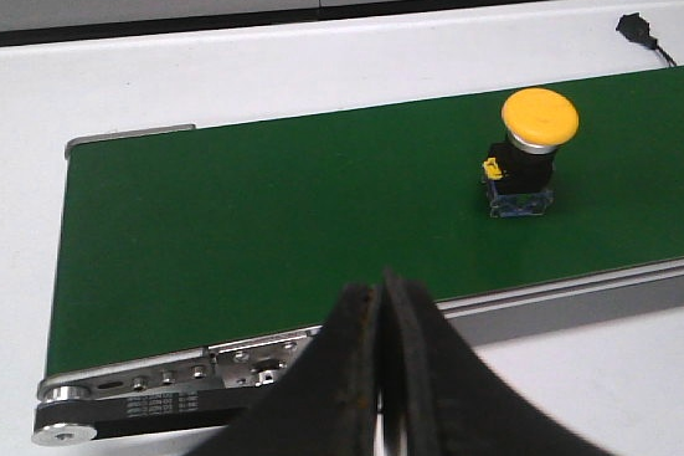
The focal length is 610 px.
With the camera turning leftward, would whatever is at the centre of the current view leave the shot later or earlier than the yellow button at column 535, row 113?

Later.

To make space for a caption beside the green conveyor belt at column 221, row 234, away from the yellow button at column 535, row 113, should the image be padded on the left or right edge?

Left.

